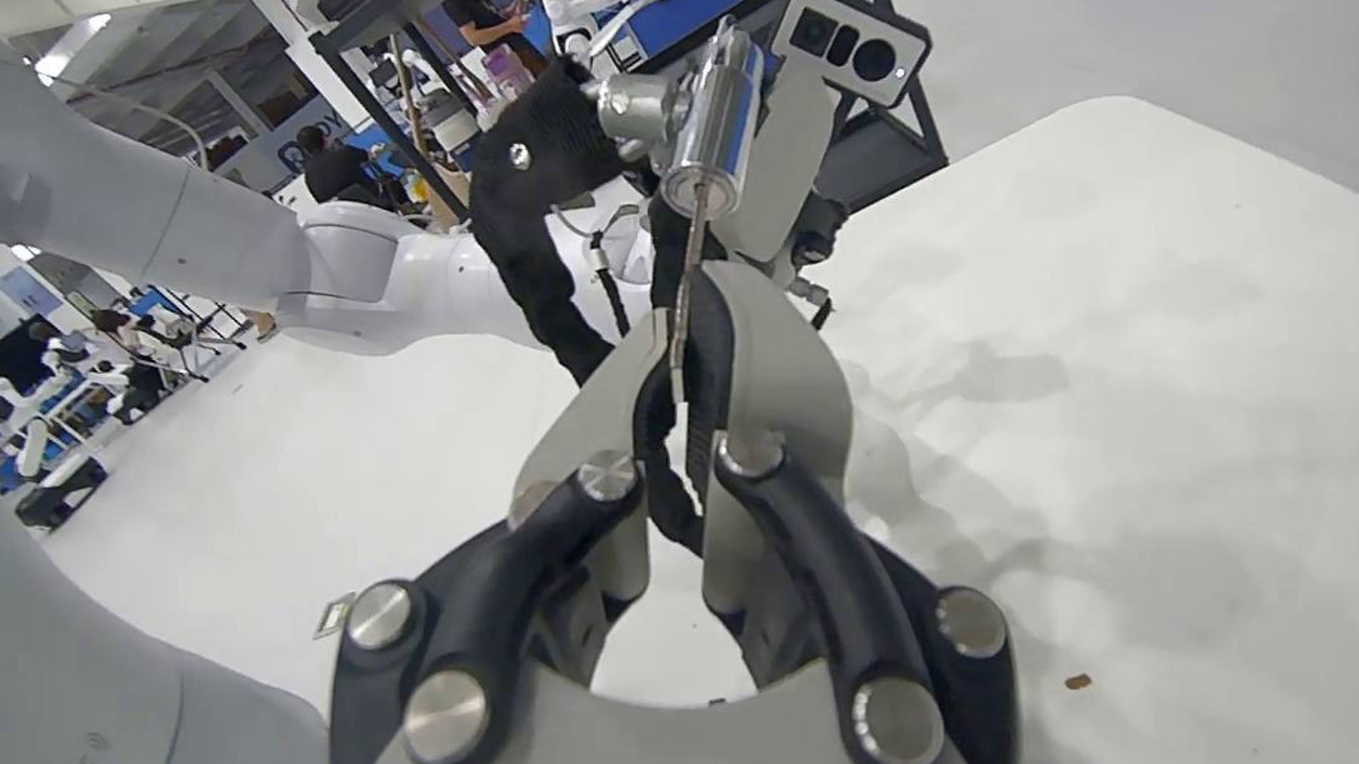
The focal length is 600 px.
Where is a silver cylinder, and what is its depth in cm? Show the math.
Position in the image: (714, 138)
Edge pixels: (687, 112), (754, 132)
Span in pixels = √((754 - 687)² + (132 - 112)²) = 70 px
Physical span ≈ 1.5 cm
Distance = focal length · physical span / span in pixels = 600 · 1.5 / 70 = 12.9 cm
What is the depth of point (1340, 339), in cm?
29.9
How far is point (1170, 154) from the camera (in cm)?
46.8
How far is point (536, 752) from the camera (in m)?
0.056
